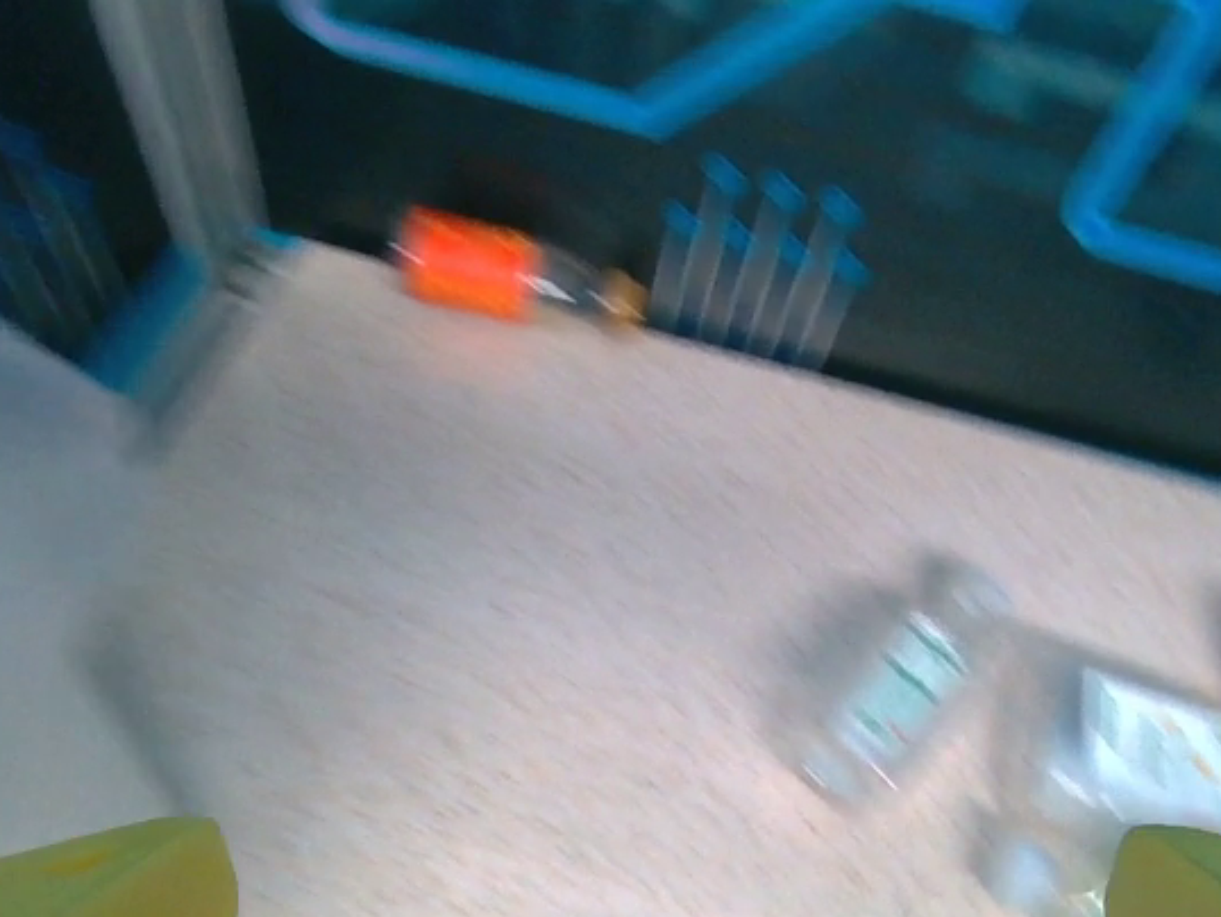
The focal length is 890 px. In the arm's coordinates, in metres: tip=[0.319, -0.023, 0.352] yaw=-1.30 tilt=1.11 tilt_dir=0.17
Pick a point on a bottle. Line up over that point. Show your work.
Bottle: at (899, 697)
Spot straight below the gripper: below the image
Offset right in the image ≈ 0.167 m
Offset up in the image ≈ 0.165 m
Image right, in the arm's axes = (cos(yaw), sin(yaw)) = (cos(-1.30), sin(-1.30)) = (0.267, -0.964)
Image up, in the arm's axes = (-sin(yaw), cos(yaw)) = (0.964, 0.267)
Move = offset right × image right + offset up × image up = 0.167 × (0.267, -0.964) + 0.165 × (0.964, 0.267) = (0.204, -0.117) m
New position = tip + move = (0.319, -0.023) + (0.204, -0.117) = (0.523, -0.140) m
Distance to move = √(0.204² + (-0.117)²) = 0.235 m
Lined up before moving (within 0.02 m)? 0.235 ≥ 0.02, so no
